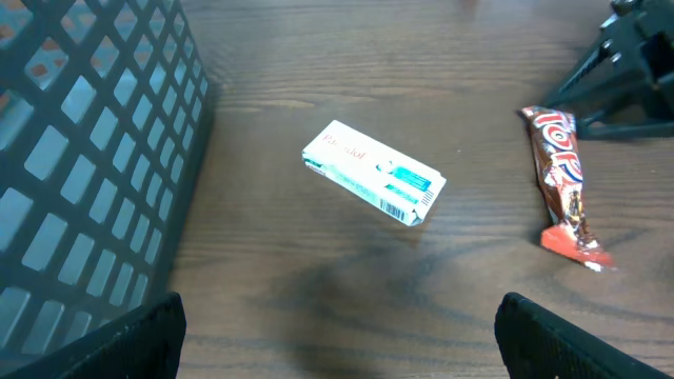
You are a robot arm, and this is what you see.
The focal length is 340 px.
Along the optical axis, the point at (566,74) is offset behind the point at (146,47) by 14.6 cm.
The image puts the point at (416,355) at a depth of 25.0 cm.
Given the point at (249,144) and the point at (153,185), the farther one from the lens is the point at (249,144).
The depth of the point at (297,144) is 36.5 cm.
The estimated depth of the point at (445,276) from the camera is 28.0 cm.
